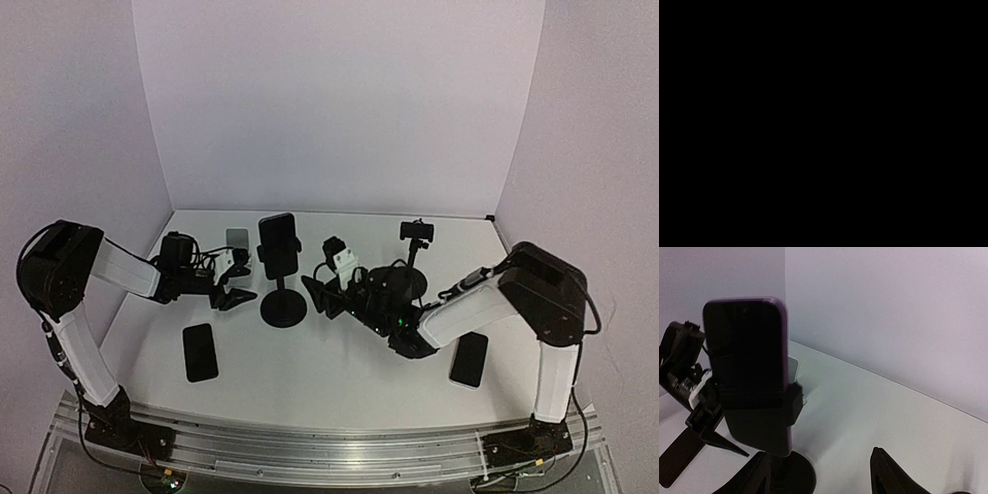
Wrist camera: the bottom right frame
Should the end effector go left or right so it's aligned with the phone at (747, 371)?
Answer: Left, judging by the image.
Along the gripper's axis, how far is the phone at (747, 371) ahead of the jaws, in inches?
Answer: Roughly 2.2 in.
